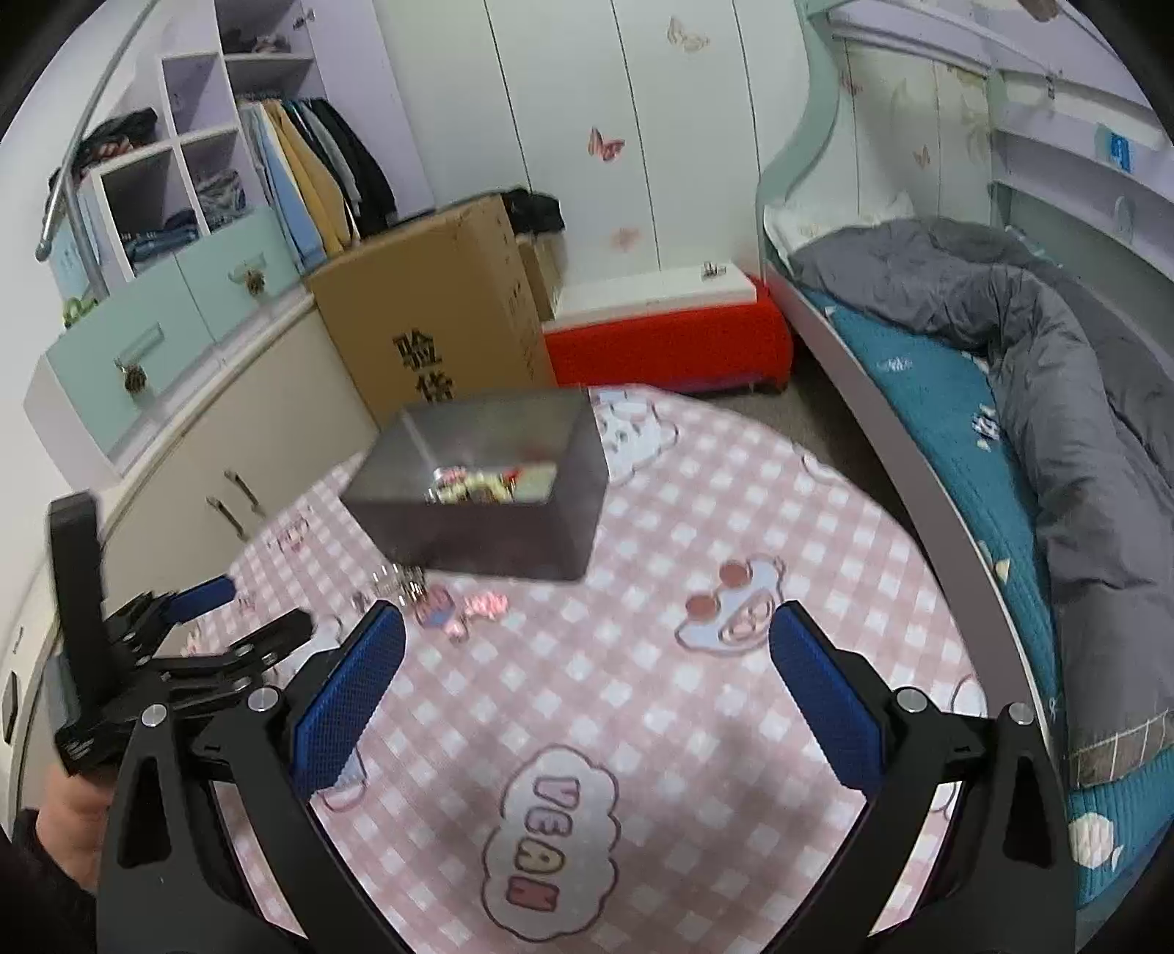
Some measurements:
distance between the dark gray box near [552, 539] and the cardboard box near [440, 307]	84.5 cm
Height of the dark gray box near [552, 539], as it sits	6.6 cm
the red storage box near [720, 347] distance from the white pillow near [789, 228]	48.5 cm
